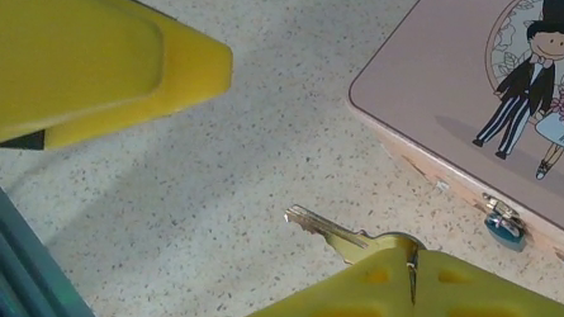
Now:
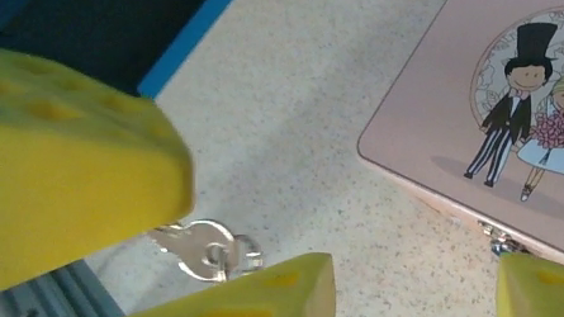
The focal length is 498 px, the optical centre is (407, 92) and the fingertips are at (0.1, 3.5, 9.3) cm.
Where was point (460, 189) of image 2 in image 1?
[467, 156]
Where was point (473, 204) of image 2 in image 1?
[480, 175]
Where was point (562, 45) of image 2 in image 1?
out of view
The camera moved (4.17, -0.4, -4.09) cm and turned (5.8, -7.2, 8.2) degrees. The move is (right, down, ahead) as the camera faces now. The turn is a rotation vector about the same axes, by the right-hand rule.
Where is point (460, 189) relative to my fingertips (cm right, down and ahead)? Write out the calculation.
Match in image 1: (467, 156)
Lens distortion: small
With the camera's turn undone = (467, 156) rotated by (-5.8, 7.2, -8.2) degrees = (546, 196)
Disparity in x = 546 - 460 = 86 px
Pixels from centre = 546 - 407 = 139 px
Depth = (focal length · move right - pixels from centre · move ahead) / disparity = (498 · 4.17 - 139 · (-4.09)) / 86 = (2076.66 - (-568.51)) / 86 = 2645.17 / 86 = 30.8 cm
Right of the camera = (x - centre x) · depth / focal length = (460 - 407) · 30.8 / 498 = 3.3 cm
Down from the camera = (y - centre y) · depth / focal length = (189 - 92) · 30.8 / 498 = 6.0 cm
Offset = (right, down, depth) - fingertips = (3.3, 6.0, 30.8) - (0.1, 3.5, 9.3) = (3.2, 2.5, 21.5) cm
If I closed now, would that point be between the fingertips? no
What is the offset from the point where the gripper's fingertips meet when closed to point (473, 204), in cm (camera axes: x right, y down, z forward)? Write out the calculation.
Match in image 1: (480, 175)
Lens distortion: small
With the camera's turn undone = (480, 175) rotated by (-5.8, 7.2, -8.2) degrees = (563, 214)
Disparity in x = 563 - 473 = 90 px
Pixels from centre = 563 - 407 = 156 px
Depth = (focal length · move right - pixels from centre · move ahead) / disparity = (498 · 4.17 - 156 · (-4.09)) / 90 = (2076.66 - (-638.04)) / 90 = 2714.7 / 90 = 30.2 cm
Right of the camera = (x - centre x) · depth / focal length = (473 - 407) · 30.2 / 498 = 4.0 cm
Down from the camera = (y - centre y) · depth / focal length = (204 - 92) · 30.2 / 498 = 6.8 cm
Offset = (right, down, depth) - fingertips = (4.0, 6.8, 30.2) - (0.1, 3.5, 9.3) = (3.9, 3.3, 20.9) cm
If I closed now, would that point be between the fingertips? no
